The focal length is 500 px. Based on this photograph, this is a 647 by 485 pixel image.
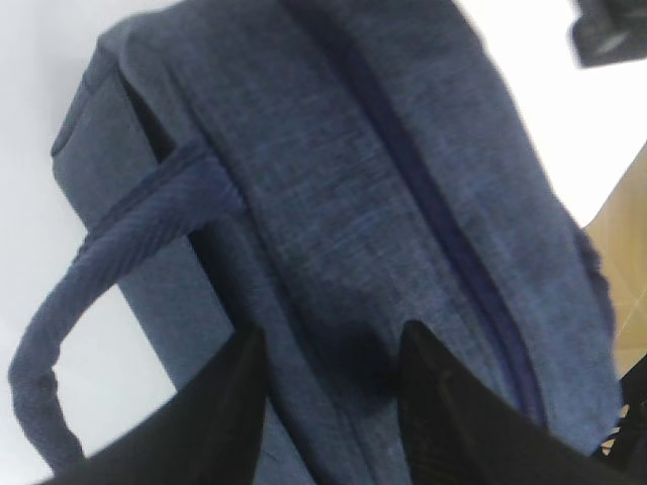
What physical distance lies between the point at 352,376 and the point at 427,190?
0.169ft

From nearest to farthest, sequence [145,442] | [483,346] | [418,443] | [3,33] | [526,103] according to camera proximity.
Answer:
[145,442]
[418,443]
[483,346]
[3,33]
[526,103]

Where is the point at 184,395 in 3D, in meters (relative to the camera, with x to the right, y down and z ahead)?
(-0.024, 0.029, 0.085)

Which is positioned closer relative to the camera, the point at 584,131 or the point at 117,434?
the point at 117,434

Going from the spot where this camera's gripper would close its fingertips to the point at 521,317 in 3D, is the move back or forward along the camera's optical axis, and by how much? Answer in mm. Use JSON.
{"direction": "forward", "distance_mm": 23}

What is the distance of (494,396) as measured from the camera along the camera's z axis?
0.278 ft

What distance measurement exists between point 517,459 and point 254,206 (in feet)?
0.23

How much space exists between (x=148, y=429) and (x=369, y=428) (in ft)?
0.19

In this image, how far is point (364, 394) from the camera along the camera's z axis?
116mm

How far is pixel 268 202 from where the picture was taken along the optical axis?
11.1 centimetres

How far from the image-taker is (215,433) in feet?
0.24

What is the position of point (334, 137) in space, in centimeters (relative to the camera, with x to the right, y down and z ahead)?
(0.3, -2.1, 11.8)

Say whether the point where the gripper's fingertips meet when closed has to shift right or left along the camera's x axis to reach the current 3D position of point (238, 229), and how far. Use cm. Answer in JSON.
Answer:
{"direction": "left", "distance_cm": 2.2}

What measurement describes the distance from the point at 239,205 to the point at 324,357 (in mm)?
39

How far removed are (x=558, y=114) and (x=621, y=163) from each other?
0.317 ft

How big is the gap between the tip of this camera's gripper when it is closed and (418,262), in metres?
0.03

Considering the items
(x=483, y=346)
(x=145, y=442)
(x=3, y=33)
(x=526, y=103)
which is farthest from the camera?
(x=526, y=103)

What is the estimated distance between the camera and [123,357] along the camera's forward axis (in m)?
0.28

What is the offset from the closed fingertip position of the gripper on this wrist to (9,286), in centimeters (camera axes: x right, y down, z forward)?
(-16.5, -0.4, 14.0)

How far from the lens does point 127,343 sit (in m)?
0.29

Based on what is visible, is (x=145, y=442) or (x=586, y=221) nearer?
(x=145, y=442)

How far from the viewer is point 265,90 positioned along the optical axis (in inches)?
4.50

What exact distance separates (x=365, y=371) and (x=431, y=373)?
1.09 inches

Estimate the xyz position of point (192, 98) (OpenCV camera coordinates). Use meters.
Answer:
(-0.029, -0.028, 0.111)

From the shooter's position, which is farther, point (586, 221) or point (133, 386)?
point (586, 221)

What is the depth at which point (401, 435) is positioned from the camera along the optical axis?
4.46 inches

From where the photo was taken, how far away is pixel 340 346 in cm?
11.5
